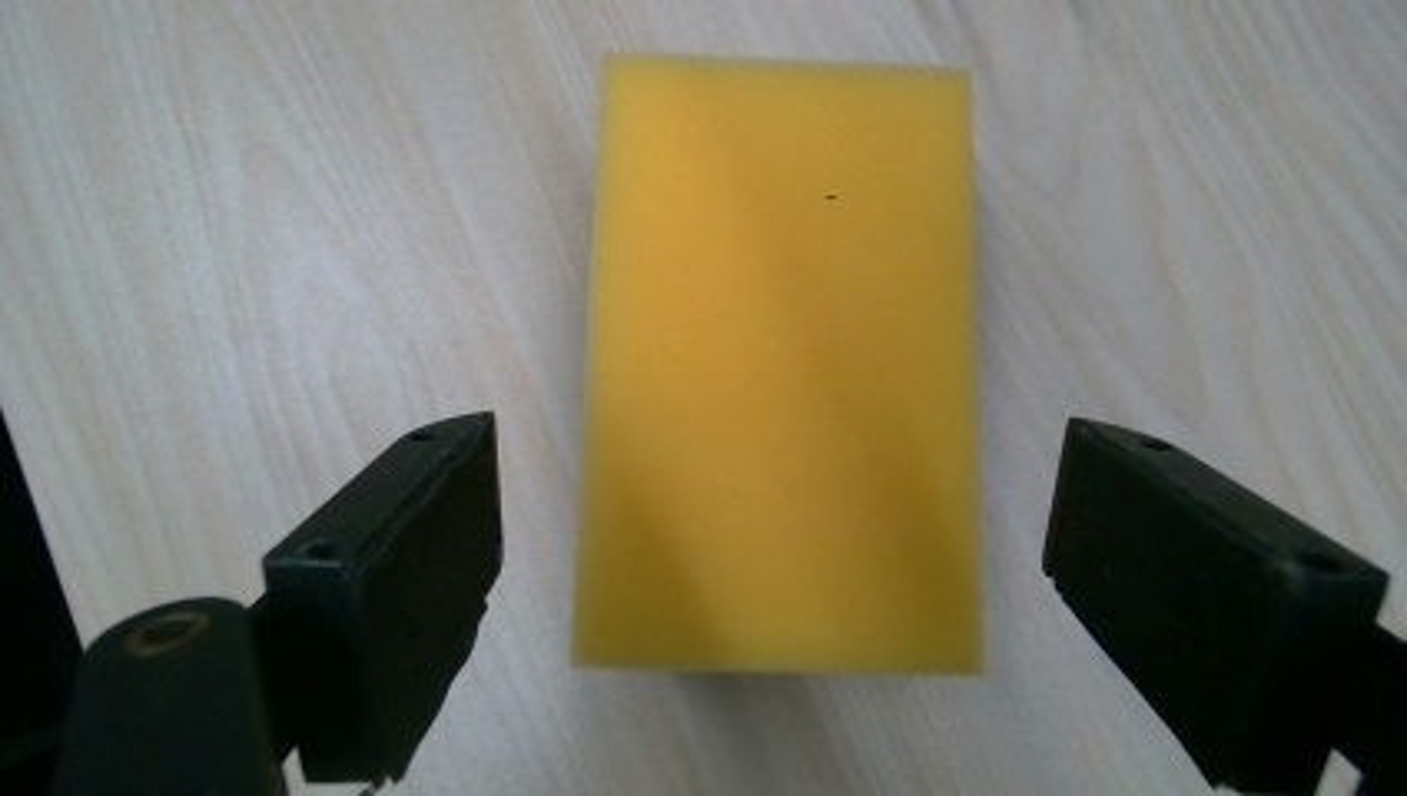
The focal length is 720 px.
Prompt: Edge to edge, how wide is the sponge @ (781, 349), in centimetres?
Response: 6.8 centimetres

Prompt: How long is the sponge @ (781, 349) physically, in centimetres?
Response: 10.9 centimetres

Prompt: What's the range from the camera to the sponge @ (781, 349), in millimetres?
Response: 127 millimetres

